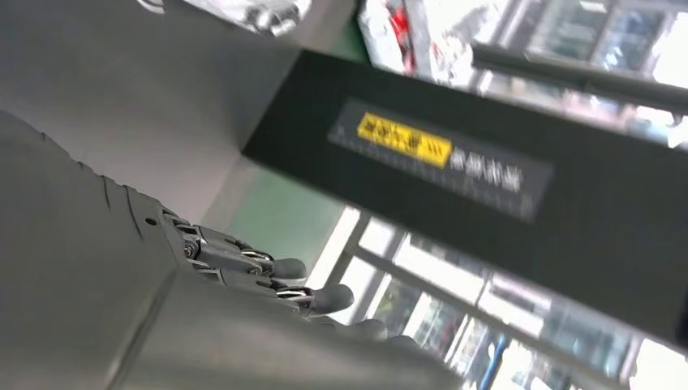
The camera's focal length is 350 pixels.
<question>What's the distance to the spot at column 502, row 139 from the camera position, in inches? Number only.</question>
<answer>11.9</answer>
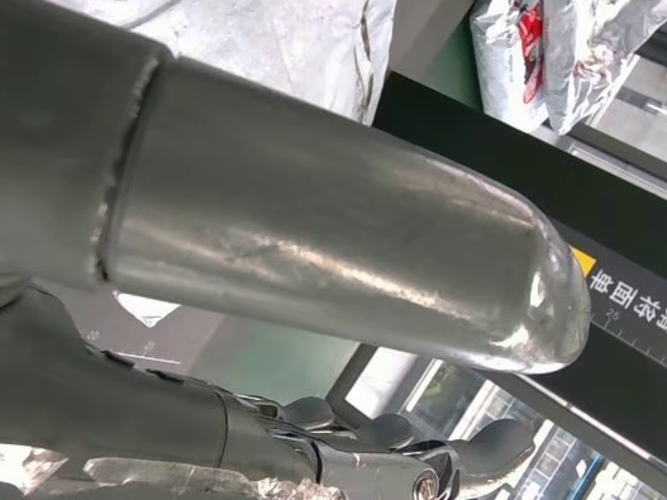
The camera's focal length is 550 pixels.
<question>What's the distance to the spot at column 84, row 317 from the camera position, in inches? Number only.</question>
<answer>13.0</answer>
